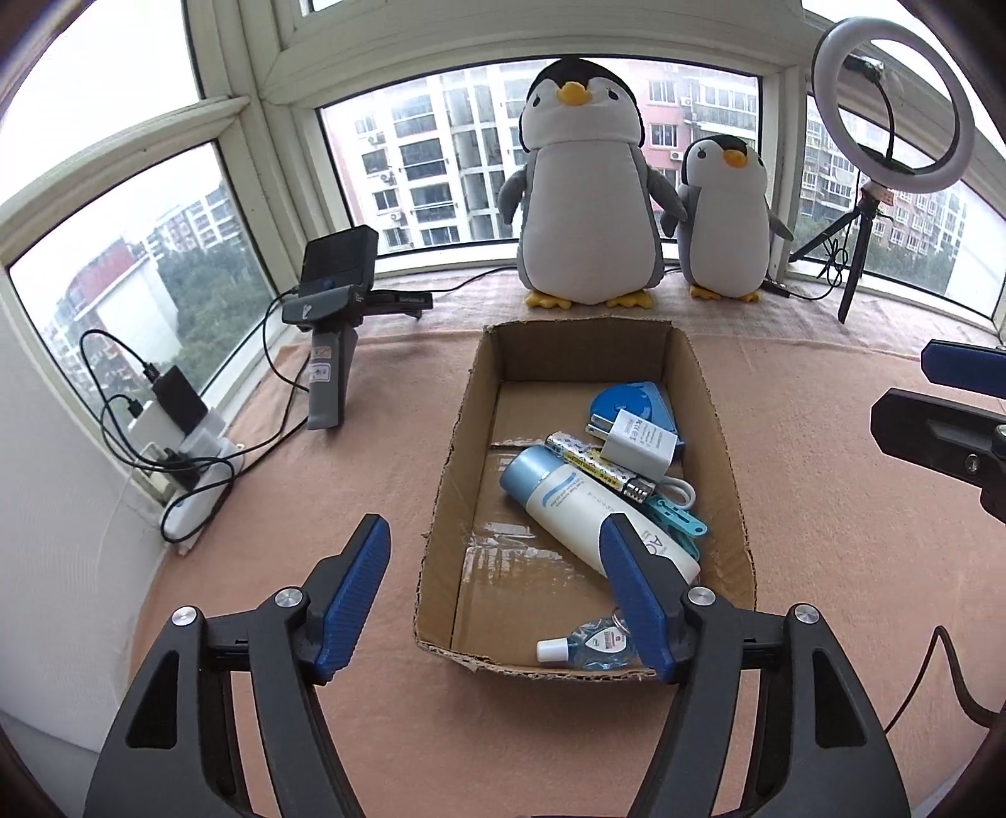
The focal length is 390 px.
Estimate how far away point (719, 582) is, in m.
0.182
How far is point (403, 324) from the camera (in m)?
0.481
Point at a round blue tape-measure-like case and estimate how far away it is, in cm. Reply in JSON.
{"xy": [632, 399], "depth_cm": 29.5}
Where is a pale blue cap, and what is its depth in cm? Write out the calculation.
Position in the image: (531, 473)
Opposite edges: (508, 494), (548, 450)
Size in pixels = sqrt((548 - 508)**2 + (494 - 450)**2) = 59 px
Actual size ~ 4.1 cm
Depth = focal length * actual size / size in pixels = 390 * 4.1 / 59 = 27.1 cm
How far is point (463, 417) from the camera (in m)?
0.263
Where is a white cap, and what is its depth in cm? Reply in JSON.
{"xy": [552, 651], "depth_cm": 18.5}
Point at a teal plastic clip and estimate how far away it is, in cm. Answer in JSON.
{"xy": [681, 522], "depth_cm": 21.5}
